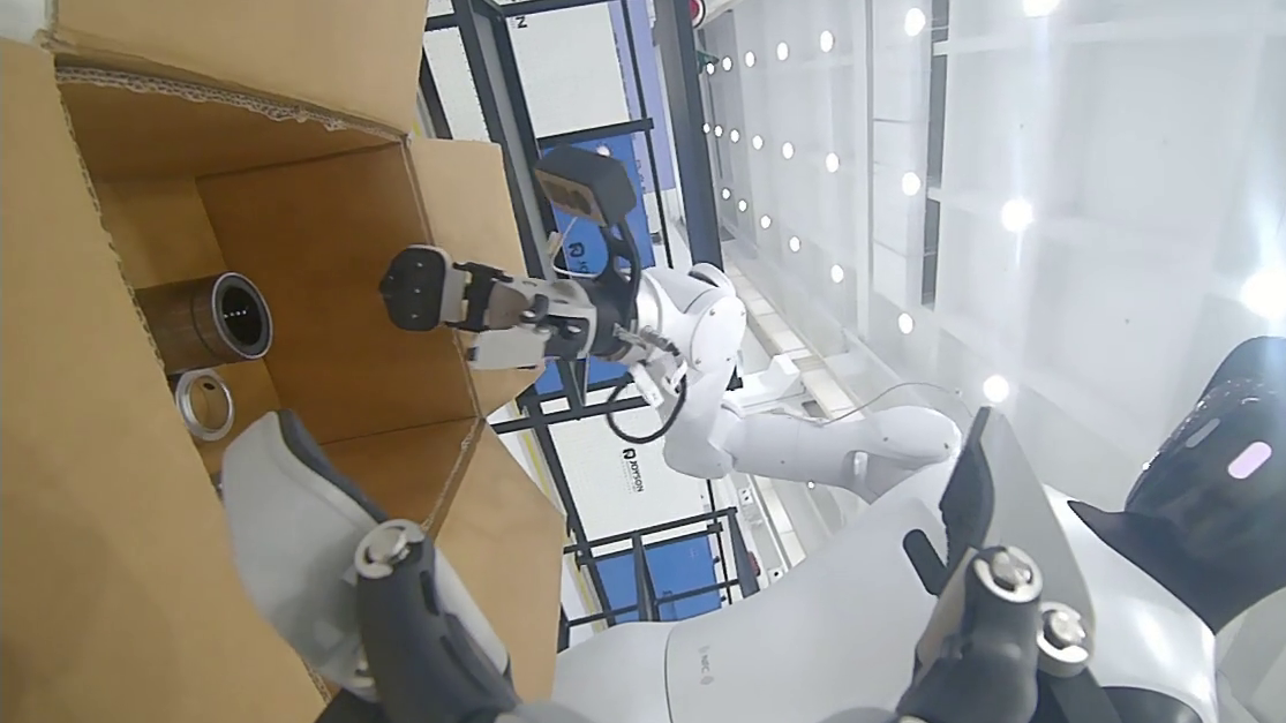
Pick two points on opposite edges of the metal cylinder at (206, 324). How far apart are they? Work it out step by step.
Physical size ~ 4.8 cm
Edge pixels: (198, 279), (215, 366)
Apparent size = sqrt((215 - 198)**2 + (366 - 279)**2) = 89 px
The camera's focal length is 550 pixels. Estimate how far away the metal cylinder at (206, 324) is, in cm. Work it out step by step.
Depth = focal length * physical size / apparent size = 550 * 4.8 / 89 = 29.7 cm
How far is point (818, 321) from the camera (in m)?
8.179
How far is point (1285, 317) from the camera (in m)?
3.650
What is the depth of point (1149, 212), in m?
4.129
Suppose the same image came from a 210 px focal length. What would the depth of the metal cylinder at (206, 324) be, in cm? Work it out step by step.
Depth = focal length * physical size / apparent size = 210 * 4.8 / 89 = 11.3 cm
